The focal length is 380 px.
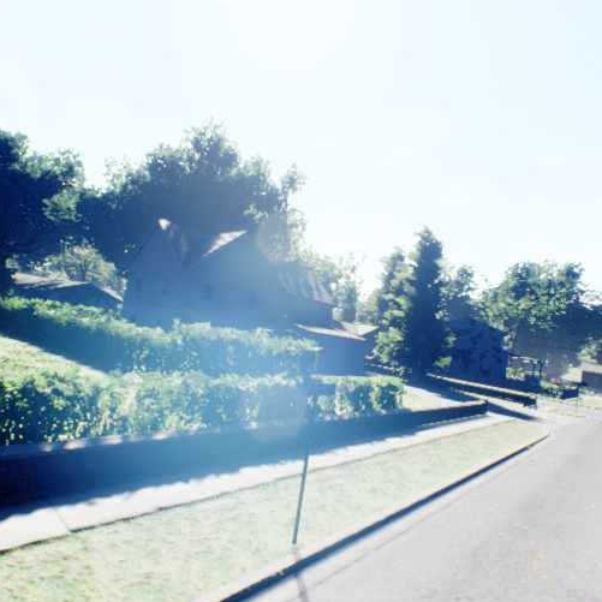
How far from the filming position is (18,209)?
58230 mm

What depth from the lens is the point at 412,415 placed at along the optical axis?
1598 centimetres

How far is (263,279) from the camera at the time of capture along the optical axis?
3665cm

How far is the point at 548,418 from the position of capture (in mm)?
26257

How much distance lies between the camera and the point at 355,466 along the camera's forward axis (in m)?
9.65

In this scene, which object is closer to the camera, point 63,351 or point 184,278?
point 63,351

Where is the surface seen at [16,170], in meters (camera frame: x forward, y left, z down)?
(54.44, 41.91, -19.24)

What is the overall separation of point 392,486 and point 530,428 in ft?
51.2

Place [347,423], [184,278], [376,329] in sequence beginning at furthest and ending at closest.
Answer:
[376,329]
[184,278]
[347,423]

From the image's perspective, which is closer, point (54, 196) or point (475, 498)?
point (475, 498)

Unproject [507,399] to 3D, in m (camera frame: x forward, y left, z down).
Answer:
(35.37, -18.35, 8.83)

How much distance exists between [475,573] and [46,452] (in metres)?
6.91

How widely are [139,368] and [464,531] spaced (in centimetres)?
1500

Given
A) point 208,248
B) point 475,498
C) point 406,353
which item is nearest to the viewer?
point 475,498

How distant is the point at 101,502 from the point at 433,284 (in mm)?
38824

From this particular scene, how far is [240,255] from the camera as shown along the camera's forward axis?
113 feet

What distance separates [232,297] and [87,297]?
35.6 meters

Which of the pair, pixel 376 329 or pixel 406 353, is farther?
pixel 376 329

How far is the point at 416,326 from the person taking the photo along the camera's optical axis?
4084 cm

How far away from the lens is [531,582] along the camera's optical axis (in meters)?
5.99

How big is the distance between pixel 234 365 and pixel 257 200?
41.2 metres

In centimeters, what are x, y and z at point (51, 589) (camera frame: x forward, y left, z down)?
(389, 268, 309)

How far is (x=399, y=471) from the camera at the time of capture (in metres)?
9.88
